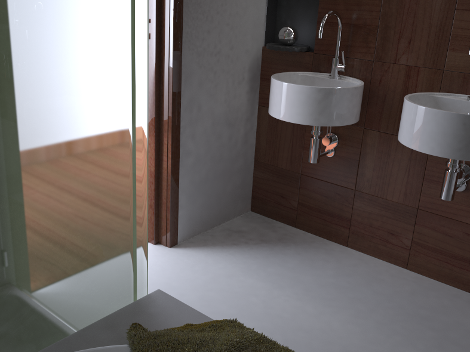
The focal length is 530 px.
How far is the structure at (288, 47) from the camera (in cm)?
270.6
